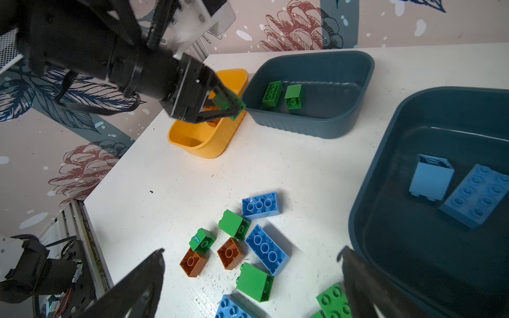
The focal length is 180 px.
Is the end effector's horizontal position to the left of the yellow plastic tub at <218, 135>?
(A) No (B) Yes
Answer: A
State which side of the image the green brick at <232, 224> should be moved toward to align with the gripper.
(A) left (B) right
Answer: B
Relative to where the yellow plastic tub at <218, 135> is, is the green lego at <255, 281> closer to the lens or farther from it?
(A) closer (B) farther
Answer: A
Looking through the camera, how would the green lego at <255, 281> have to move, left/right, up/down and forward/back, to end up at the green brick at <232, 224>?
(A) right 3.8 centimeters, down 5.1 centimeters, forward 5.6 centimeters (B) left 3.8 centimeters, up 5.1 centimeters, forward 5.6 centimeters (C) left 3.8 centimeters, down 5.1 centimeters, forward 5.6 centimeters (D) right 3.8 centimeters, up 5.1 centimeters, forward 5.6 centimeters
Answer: B
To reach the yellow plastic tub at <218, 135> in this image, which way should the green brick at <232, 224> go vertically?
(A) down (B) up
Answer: B
